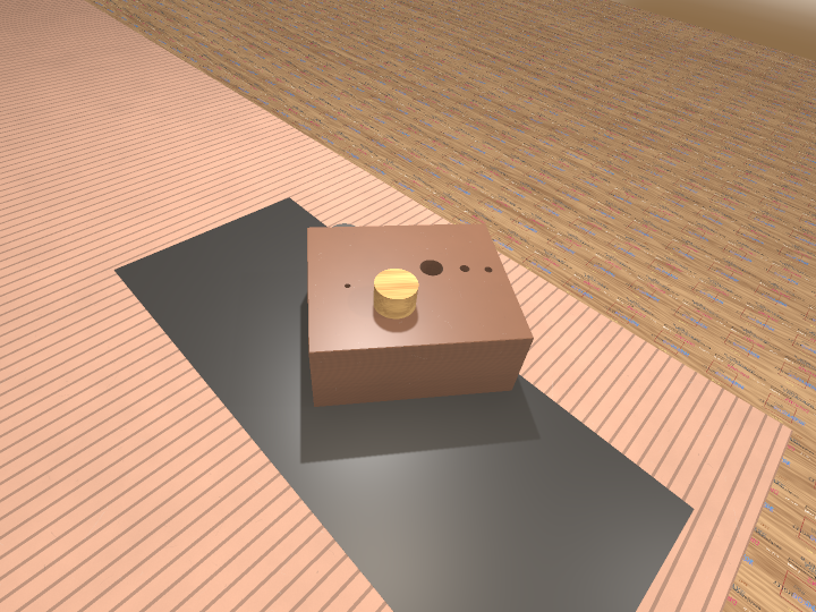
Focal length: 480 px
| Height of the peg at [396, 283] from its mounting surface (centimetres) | 2.1 |
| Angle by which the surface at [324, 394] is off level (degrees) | 90 |
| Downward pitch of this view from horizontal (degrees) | 46 |
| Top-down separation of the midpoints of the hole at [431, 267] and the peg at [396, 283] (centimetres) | 5.4 |
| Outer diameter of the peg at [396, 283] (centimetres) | 3.4 |
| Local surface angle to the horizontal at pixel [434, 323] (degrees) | 0 |
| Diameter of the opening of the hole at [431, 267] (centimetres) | 2.0 |
